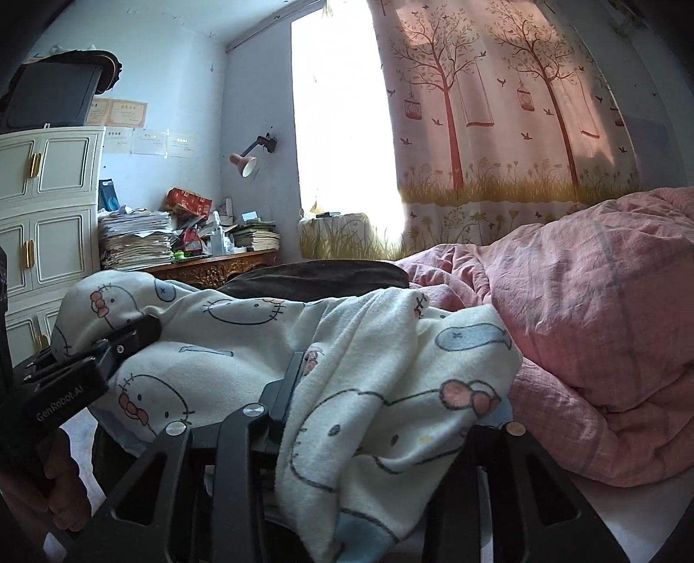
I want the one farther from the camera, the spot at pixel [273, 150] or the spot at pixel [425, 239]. the spot at pixel [273, 150]
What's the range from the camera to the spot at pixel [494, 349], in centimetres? 7.4 centimeters
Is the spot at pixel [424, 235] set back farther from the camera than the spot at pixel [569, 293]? yes
